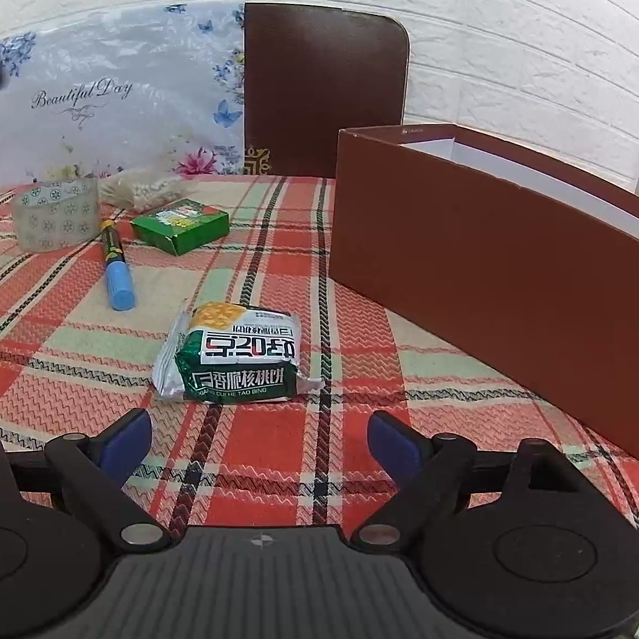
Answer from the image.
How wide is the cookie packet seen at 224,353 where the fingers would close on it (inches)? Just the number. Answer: 2.6
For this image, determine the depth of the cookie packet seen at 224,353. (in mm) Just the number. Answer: 180
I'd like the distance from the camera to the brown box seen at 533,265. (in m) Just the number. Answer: 0.166
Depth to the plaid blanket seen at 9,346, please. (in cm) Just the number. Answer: 20.9
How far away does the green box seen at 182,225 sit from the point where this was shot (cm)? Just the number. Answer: 32.3
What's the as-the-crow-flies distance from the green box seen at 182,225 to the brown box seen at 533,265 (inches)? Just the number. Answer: 10.2
